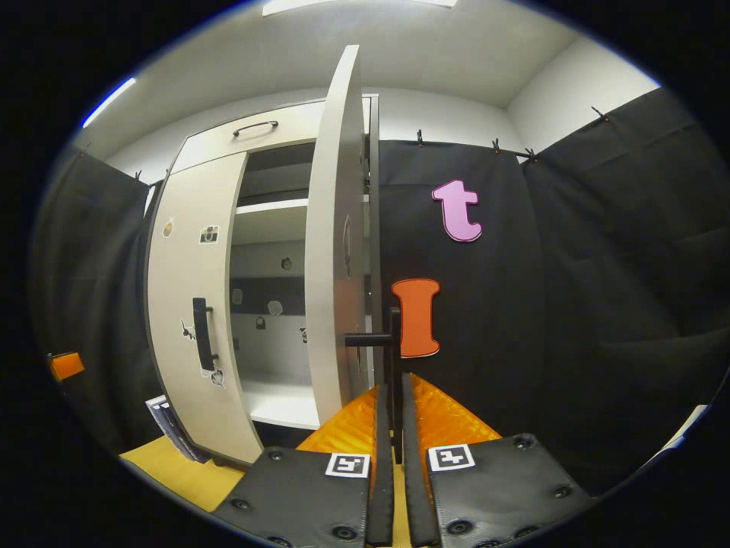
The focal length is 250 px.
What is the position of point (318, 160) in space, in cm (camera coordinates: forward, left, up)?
(12.1, 2.7, 7.2)

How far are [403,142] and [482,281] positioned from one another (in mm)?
784

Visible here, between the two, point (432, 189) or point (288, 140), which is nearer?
point (288, 140)

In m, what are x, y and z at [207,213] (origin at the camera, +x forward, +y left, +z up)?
(0.415, 0.330, 0.142)

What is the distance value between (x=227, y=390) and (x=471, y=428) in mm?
487

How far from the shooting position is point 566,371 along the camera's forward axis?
24.25 inches

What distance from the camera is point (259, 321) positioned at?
0.70 m

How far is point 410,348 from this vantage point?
0.84 m

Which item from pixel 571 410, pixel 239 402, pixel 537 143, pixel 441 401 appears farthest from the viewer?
pixel 537 143

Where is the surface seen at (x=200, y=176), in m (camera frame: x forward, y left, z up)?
(0.436, 0.396, 0.259)

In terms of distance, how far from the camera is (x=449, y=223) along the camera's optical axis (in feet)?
2.92

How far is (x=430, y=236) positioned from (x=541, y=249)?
48.8cm

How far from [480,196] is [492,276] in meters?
0.39

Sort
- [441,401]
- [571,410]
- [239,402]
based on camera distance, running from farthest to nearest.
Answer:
[571,410] > [239,402] > [441,401]

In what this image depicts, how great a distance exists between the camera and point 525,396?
0.72 m

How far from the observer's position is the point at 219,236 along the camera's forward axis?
40.6 cm

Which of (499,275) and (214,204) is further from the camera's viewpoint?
(499,275)

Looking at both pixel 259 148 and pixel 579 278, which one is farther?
pixel 579 278

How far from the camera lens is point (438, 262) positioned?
87.6 cm

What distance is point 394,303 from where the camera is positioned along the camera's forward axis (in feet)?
2.86

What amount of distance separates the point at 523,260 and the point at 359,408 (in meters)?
0.97

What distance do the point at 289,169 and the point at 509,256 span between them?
2.774 ft

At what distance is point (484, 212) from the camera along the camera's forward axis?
2.898 ft
